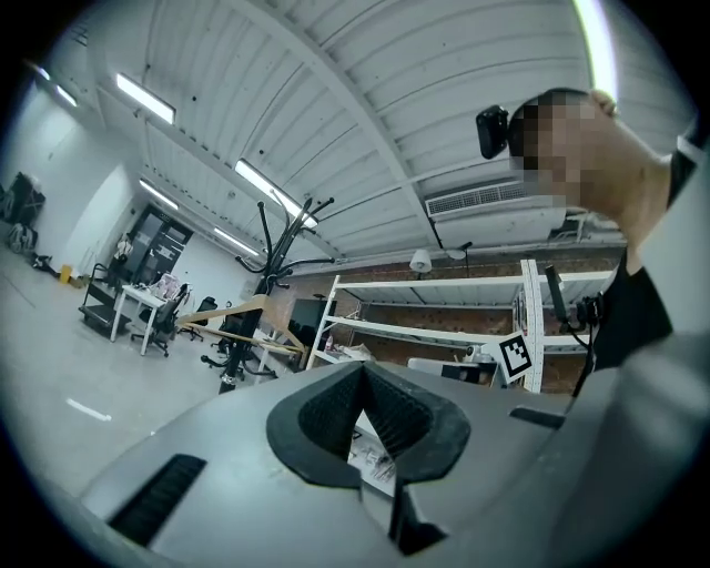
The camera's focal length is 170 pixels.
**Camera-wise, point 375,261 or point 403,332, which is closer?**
Point 403,332

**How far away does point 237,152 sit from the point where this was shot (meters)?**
1.61 m

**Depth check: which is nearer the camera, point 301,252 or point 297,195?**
Point 297,195

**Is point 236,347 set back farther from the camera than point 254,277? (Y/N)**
N

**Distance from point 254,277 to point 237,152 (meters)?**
4.06 m

